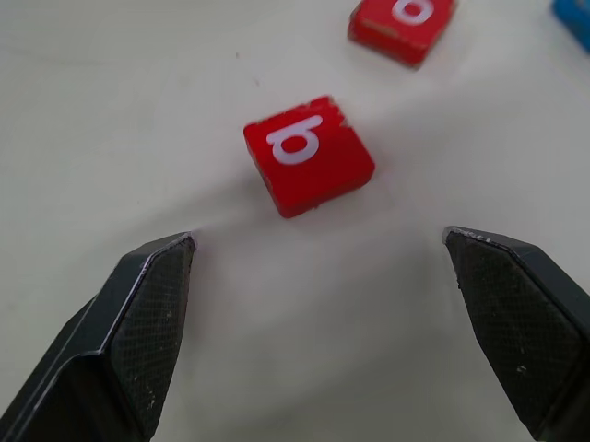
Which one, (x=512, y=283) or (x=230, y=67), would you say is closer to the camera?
(x=512, y=283)

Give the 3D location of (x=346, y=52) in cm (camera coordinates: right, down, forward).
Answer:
(2.0, -6.1, 13.1)

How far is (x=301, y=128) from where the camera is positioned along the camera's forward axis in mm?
110

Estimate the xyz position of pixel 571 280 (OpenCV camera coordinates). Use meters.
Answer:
(0.051, 0.011, 0.065)

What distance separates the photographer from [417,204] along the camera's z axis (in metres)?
0.11

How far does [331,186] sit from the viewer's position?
0.10m

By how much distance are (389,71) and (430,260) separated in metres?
0.07

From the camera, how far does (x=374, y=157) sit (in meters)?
0.12

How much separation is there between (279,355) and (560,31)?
156mm

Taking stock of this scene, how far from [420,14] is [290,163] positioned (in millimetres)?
74

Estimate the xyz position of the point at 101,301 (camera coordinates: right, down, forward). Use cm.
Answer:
(-3.3, 1.4, 6.4)

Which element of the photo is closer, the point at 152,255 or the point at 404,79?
the point at 152,255

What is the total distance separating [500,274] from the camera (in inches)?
2.97

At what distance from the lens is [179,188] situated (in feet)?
0.37

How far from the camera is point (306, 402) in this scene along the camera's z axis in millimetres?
91

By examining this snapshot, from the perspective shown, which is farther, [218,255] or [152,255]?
[218,255]

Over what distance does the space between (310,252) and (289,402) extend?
0.04m

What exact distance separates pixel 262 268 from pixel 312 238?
0.057 feet

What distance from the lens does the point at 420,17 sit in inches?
4.93

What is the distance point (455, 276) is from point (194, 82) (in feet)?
0.35

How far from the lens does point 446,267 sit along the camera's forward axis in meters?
0.10
